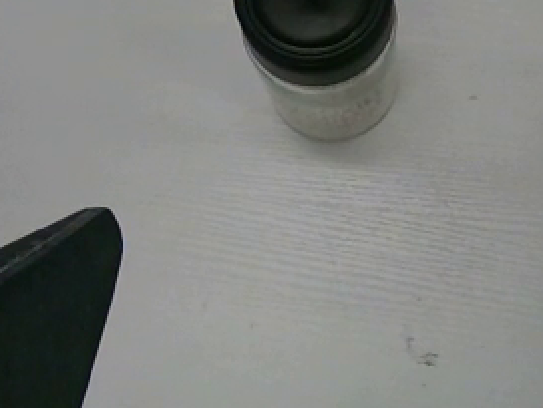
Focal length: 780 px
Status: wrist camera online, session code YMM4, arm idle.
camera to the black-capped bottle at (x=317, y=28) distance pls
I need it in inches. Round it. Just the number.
11
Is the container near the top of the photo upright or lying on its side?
Standing upright
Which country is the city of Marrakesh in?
Marrakesh is in Morocco.
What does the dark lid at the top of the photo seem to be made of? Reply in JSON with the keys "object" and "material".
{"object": "dark lid", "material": "plastic"}
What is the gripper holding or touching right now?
The gripper doesn't appear to be holding or touching anything in view.
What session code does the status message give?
The session code is YMM4.
